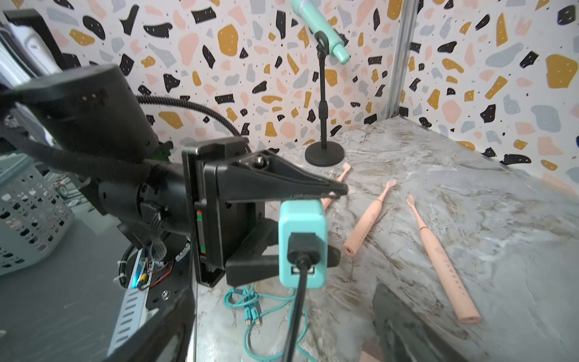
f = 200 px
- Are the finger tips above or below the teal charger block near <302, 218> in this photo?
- Below.
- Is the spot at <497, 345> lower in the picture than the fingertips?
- Yes.
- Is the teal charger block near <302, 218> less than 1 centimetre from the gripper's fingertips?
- No.
